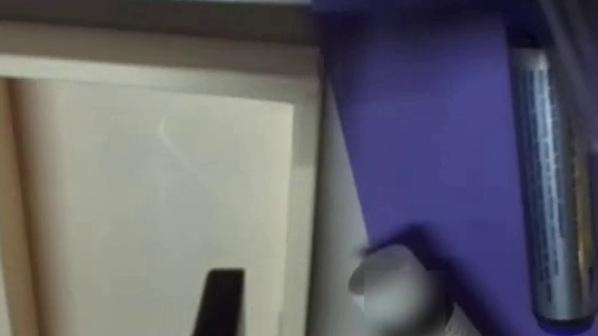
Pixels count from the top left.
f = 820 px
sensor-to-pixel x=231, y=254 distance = 25 cm
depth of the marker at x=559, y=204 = 22 cm
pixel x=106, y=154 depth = 23 cm
